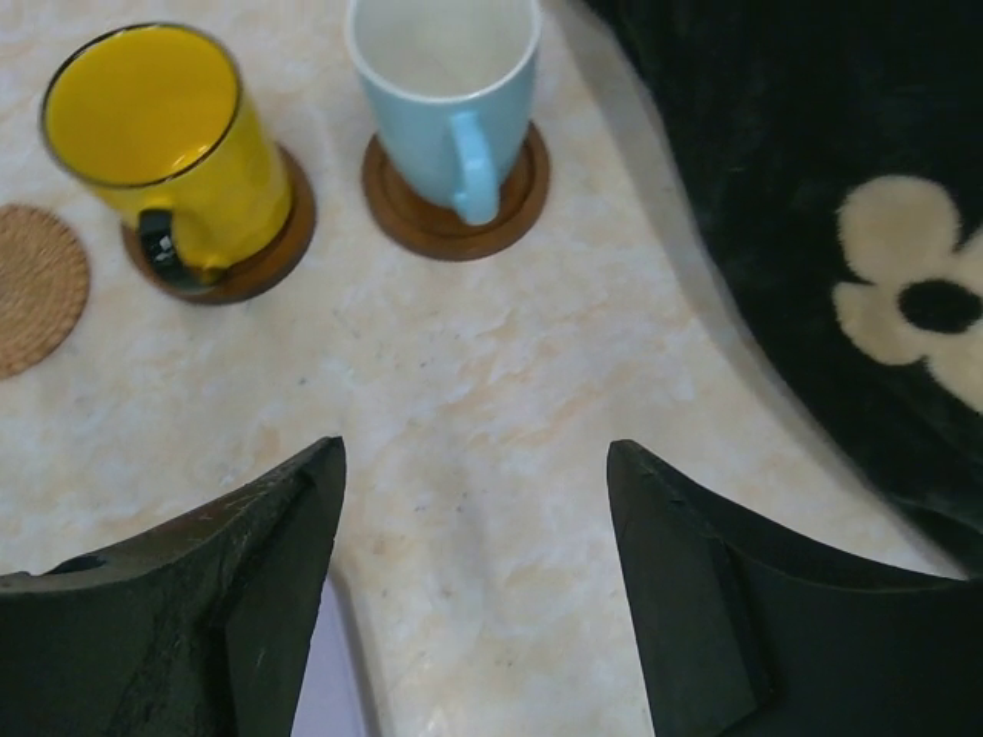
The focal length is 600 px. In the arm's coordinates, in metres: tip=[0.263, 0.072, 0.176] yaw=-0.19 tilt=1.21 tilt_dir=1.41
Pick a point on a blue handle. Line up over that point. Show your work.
Blue handle: at (476, 200)
Going straight down, the gripper lands at: (497, 519)
Error right in the image ~ -0.006 m
Error up in the image ~ 0.119 m
Image right, in the arm's axes = (cos(yaw), sin(yaw)) = (cos(-0.19), sin(-0.19)) = (0.982, -0.189)
Image up, in the arm's axes = (-sin(yaw), cos(yaw)) = (0.189, 0.982)
Move = error right * image right + error up * image up = -0.006 * (0.982, -0.189) + 0.119 * (0.189, 0.982) = (0.017, 0.118) m
Target = tip + move = (0.263, 0.072) + (0.017, 0.118) = (0.280, 0.190) m
Distance to move = sqrt(0.017**2 + 0.118**2) = 0.119 m
Lined up to begin with (within 0.02 m)? 0.119 >= 0.02, so no
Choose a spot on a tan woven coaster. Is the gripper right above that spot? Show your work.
Tan woven coaster: at (42, 257)
Going straight down, the gripper lands at: (497, 519)
Error right in the image ~ -0.261 m
Error up in the image ~ 0.143 m
Image right, in the arm's axes = (cos(yaw), sin(yaw)) = (cos(-0.19), sin(-0.19)) = (0.982, -0.189)
Image up, in the arm's axes = (-sin(yaw), cos(yaw)) = (0.189, 0.982)
Move = error right * image right + error up * image up = -0.261 * (0.982, -0.189) + 0.143 * (0.189, 0.982) = (-0.229, 0.190) m
Target = tip + move = (0.263, 0.072) + (-0.229, 0.190) = (0.034, 0.262) m
Distance to move = sqrt((-0.229)**2 + 0.190**2) = 0.298 m
Lined up (within 0.02 m)? 0.298 >= 0.02, so no
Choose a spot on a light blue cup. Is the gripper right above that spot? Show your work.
Light blue cup: at (446, 68)
Going straight down, the gripper lands at: (497, 519)
Error right in the image ~ -0.026 m
Error up in the image ~ 0.225 m
Image right, in the arm's axes = (cos(yaw), sin(yaw)) = (cos(-0.19), sin(-0.19)) = (0.982, -0.189)
Image up, in the arm's axes = (-sin(yaw), cos(yaw)) = (0.189, 0.982)
Move = error right * image right + error up * image up = -0.026 * (0.982, -0.189) + 0.225 * (0.189, 0.982) = (0.017, 0.226) m
Target = tip + move = (0.263, 0.072) + (0.017, 0.226) = (0.280, 0.298) m
Distance to move = sqrt(0.017**2 + 0.226**2) = 0.227 m
Lined up (within 0.02 m)? 0.227 >= 0.02, so no
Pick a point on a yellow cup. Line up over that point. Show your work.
Yellow cup: at (148, 111)
Going straight down, the gripper lands at: (497, 519)
Error right in the image ~ -0.176 m
Error up in the image ~ 0.194 m
Image right, in the arm's axes = (cos(yaw), sin(yaw)) = (cos(-0.19), sin(-0.19)) = (0.982, -0.189)
Image up, in the arm's axes = (-sin(yaw), cos(yaw)) = (0.189, 0.982)
Move = error right * image right + error up * image up = -0.176 * (0.982, -0.189) + 0.194 * (0.189, 0.982) = (-0.136, 0.224) m
Target = tip + move = (0.263, 0.072) + (-0.136, 0.224) = (0.127, 0.296) m
Distance to move = sqrt((-0.136)**2 + 0.224**2) = 0.262 m
Lined up to begin with (within 0.02 m)? 0.262 >= 0.02, so no
